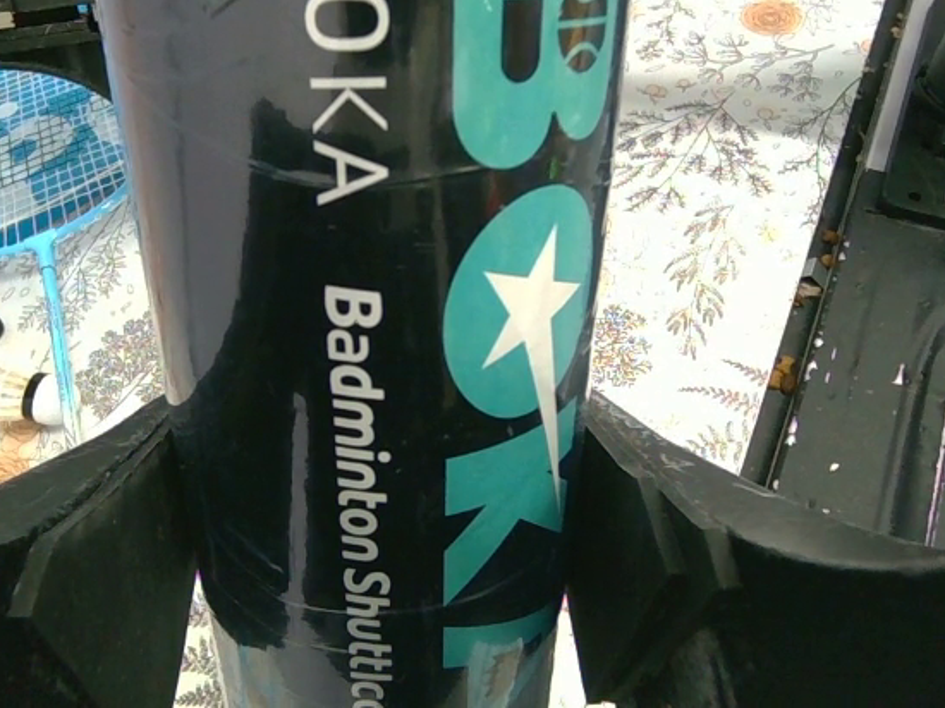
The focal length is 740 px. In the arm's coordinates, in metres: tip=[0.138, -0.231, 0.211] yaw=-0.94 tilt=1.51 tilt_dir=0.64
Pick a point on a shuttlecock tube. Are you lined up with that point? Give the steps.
Shuttlecock tube: pixel (361, 38)
Where the gripper would land if lowered straight down: (473, 628)
Error right in the picture: about 0.012 m (as if seen from straight overhead; perspective puts the point's pixel left of the landing spot)
Error up in the picture: about -0.015 m (as if seen from straight overhead; perspective puts the point's pixel above the landing spot)
Picture right, in the arm's axes = (cos(yaw), sin(yaw)) = (cos(-0.94), sin(-0.94)) = (0.590, -0.808)
Picture up, in the arm's axes = (-sin(yaw), cos(yaw)) = (0.808, 0.590)
Move = error right * picture right + error up * picture up = 0.012 * (0.590, -0.808) + (-0.015) * (0.808, 0.590) = (-0.005, -0.019) m
Goal = tip + move = (0.138, -0.231) + (-0.005, -0.019) = (0.133, -0.250) m
Distance to move = sqrt((-0.005)^2 + (-0.019)^2) = 0.01965 m
Lined up (within 0.02 m)? 0.01965 < 0.02, so yes
